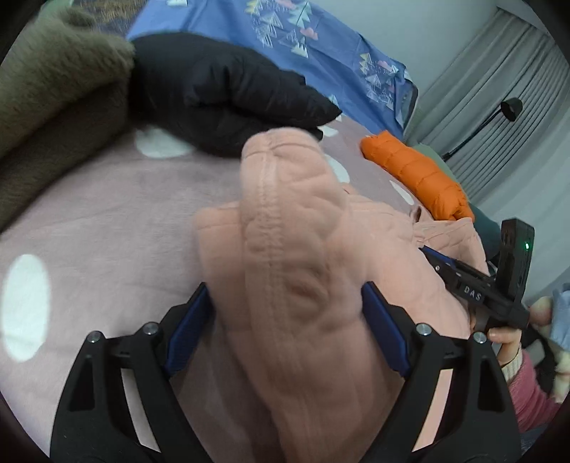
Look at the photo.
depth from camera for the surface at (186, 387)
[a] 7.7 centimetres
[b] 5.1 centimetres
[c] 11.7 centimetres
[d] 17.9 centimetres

[a] 7.7 centimetres

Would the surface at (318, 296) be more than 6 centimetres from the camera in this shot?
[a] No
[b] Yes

[b] Yes

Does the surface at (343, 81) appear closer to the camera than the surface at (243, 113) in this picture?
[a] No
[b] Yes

[a] No

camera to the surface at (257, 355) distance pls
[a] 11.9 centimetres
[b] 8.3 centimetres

[b] 8.3 centimetres

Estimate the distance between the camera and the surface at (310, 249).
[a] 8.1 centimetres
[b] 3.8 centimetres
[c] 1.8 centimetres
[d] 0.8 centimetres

[a] 8.1 centimetres

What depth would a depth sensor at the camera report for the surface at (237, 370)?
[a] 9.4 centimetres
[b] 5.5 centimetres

[a] 9.4 centimetres

